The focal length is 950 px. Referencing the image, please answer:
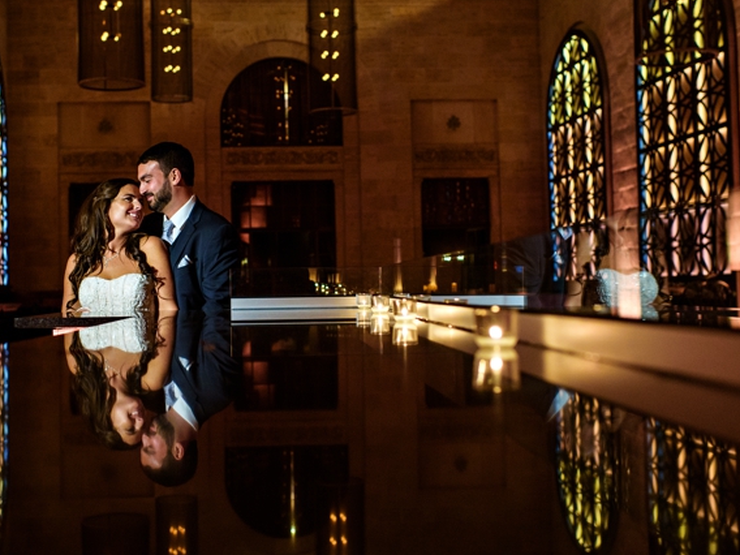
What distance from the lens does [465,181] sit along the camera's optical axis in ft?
73.3

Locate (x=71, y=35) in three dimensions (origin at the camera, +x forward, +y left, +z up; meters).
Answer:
(20.61, 6.62, 5.36)

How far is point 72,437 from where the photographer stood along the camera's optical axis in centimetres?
104

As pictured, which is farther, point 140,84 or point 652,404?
point 140,84

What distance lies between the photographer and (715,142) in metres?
15.4

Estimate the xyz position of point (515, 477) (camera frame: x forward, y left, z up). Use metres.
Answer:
(0.84, -0.13, -0.18)

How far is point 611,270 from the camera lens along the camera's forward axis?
12.5 ft

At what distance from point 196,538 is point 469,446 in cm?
39

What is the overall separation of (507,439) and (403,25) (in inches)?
855

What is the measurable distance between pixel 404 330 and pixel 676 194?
1391cm

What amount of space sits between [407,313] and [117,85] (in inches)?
317

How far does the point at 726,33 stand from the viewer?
14829mm

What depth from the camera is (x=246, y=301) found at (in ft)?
21.4

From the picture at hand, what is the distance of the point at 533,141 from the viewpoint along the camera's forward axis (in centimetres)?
2232

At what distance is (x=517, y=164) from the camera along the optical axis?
22.3 meters

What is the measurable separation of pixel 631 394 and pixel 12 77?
21249 mm

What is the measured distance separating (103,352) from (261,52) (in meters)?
20.1

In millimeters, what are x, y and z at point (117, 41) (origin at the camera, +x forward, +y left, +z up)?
(10336, 2793, 2620)

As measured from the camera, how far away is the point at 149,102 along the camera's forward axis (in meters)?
20.9

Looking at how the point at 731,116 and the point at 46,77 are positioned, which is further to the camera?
the point at 46,77

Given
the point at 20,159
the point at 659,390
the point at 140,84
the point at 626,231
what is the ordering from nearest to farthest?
the point at 659,390 < the point at 626,231 < the point at 140,84 < the point at 20,159

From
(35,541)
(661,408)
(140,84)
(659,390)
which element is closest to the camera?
(35,541)

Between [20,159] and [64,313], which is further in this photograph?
[20,159]
